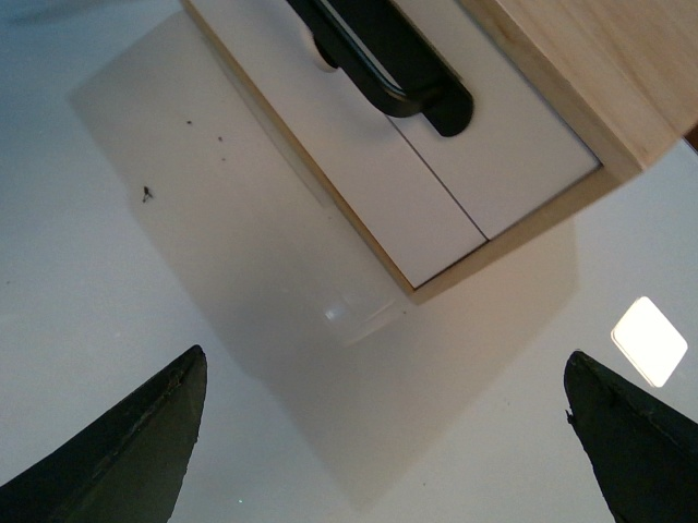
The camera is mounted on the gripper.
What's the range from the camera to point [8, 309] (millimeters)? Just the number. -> 275
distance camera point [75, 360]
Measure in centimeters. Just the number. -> 27.7
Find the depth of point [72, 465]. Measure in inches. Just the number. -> 2.5
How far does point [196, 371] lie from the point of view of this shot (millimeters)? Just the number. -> 94
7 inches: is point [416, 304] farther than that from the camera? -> yes
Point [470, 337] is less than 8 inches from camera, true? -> no
